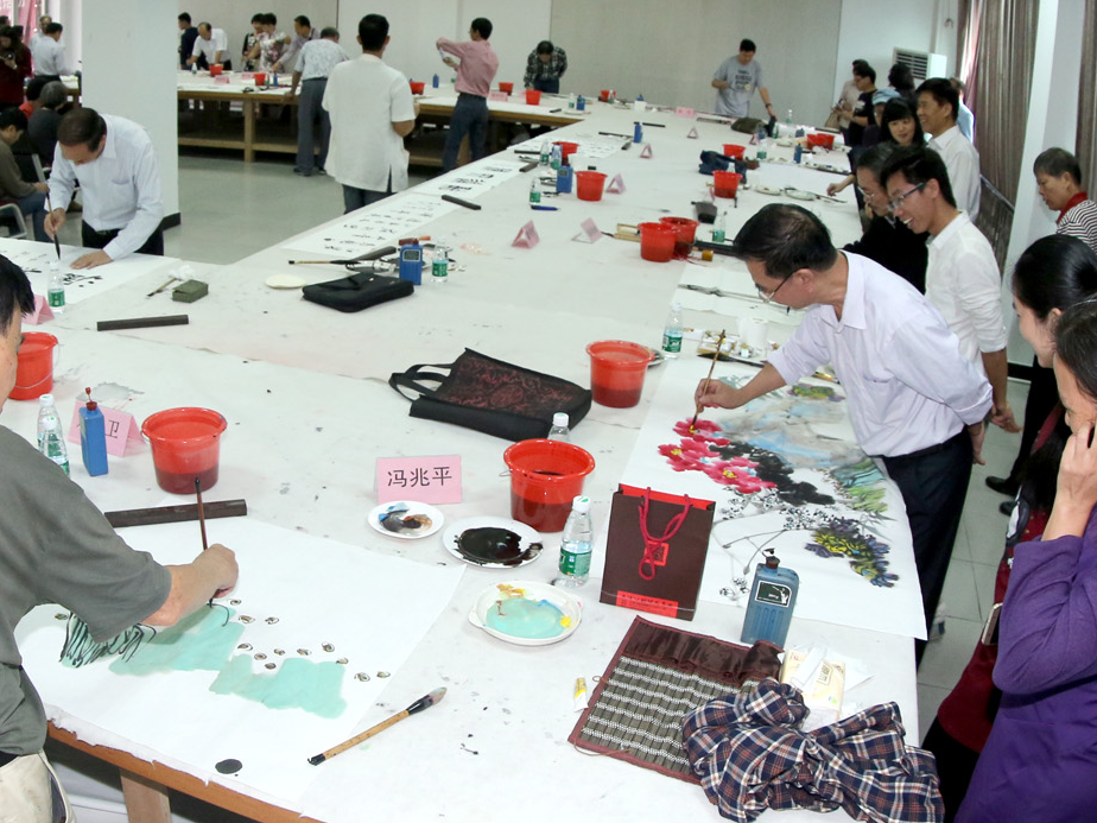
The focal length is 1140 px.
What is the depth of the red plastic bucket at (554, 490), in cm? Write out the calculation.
Opposite edges: (549, 437), (549, 532)
True span ≈ 22.4 cm
Span in pixels = 532 - 437 = 95 px
Depth = focal length × true span / span in pixels = 1140 × 22.4 / 95 = 268.8 cm
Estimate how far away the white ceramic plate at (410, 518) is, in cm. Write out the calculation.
Opposite edges: (365, 519), (444, 519)
True span ≈ 18.6 cm
Span in pixels = 444 - 365 = 79 px
Depth = focal length × true span / span in pixels = 1140 × 18.6 / 79 = 268.4 cm
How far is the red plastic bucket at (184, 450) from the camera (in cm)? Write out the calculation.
Opposite edges: (184, 407), (184, 494)
True span ≈ 21.3 cm
Span in pixels = 494 - 407 = 87 px
Depth = focal length × true span / span in pixels = 1140 × 21.3 / 87 = 279.1 cm
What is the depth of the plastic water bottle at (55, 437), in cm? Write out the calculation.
Opposite edges: (42, 396), (64, 473)
True span ≈ 21.2 cm
Span in pixels = √((64 - 42)² + (473 - 396)²) = 80 px
Depth = focal length × true span / span in pixels = 1140 × 21.2 / 80 = 302.1 cm
